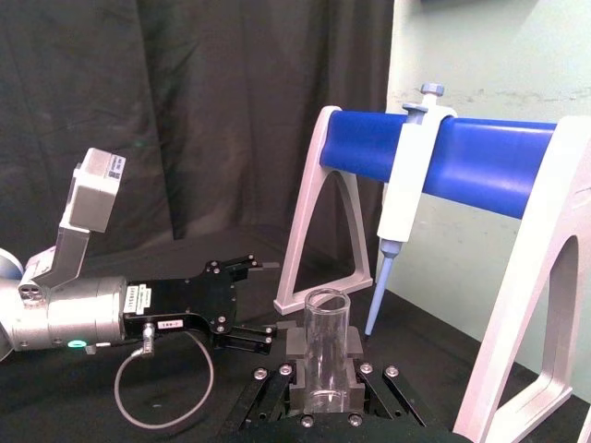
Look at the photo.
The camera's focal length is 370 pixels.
The spot at column 46, row 227 further away than the spot at column 126, row 346? Reply YES or NO.
YES

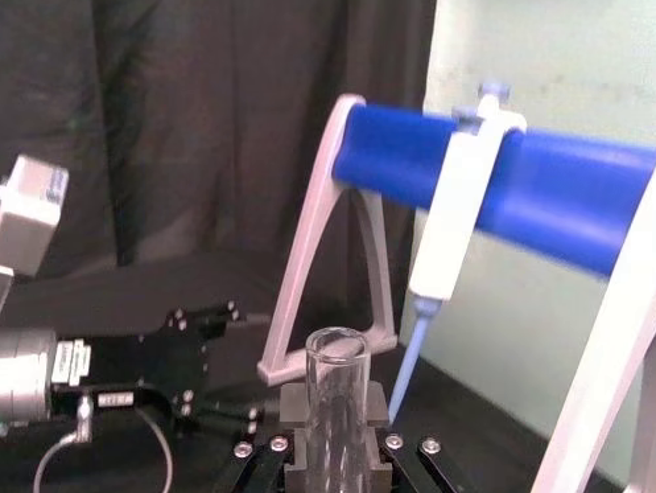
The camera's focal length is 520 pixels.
The spot at column 342, row 20 further away than the spot at column 606, row 49? Reply YES or NO.
YES

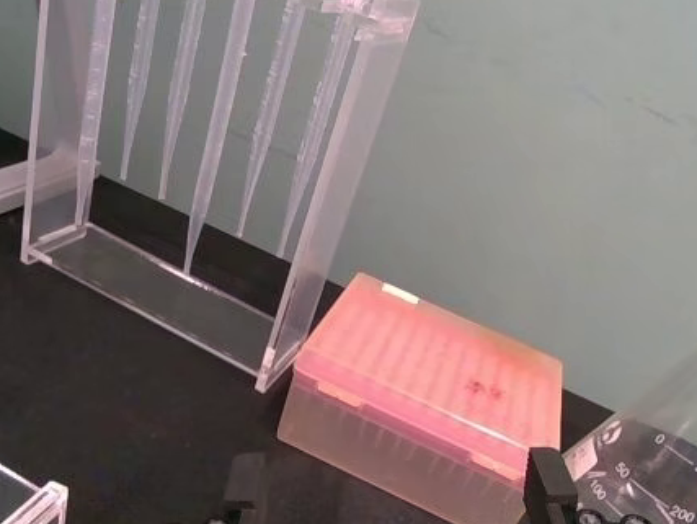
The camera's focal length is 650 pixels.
The spot at column 346, row 35 further away than the spot at column 198, row 119? Reply YES or NO.
NO

